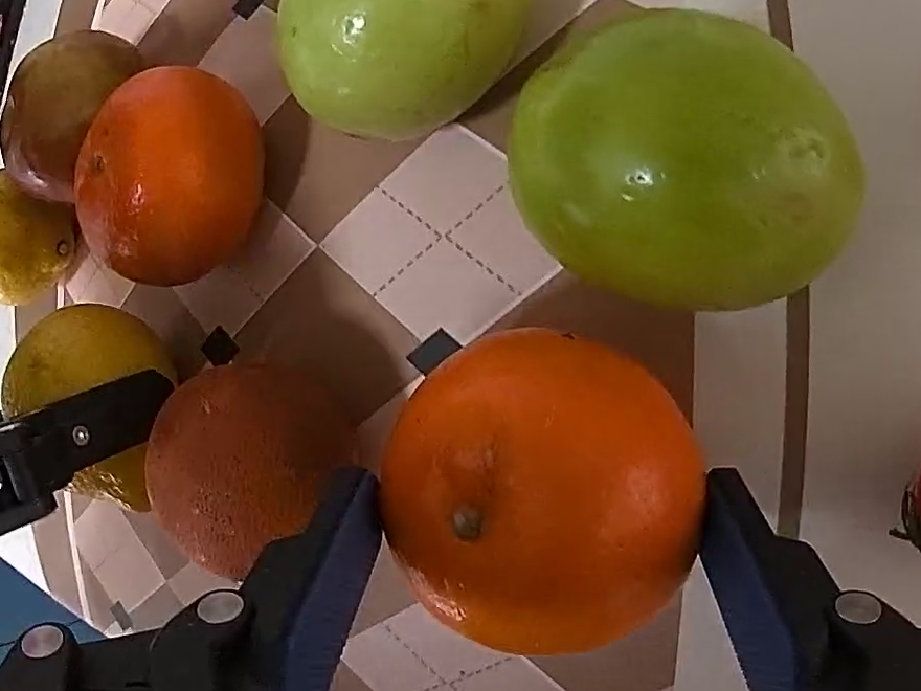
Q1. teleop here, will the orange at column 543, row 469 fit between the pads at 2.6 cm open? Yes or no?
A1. no

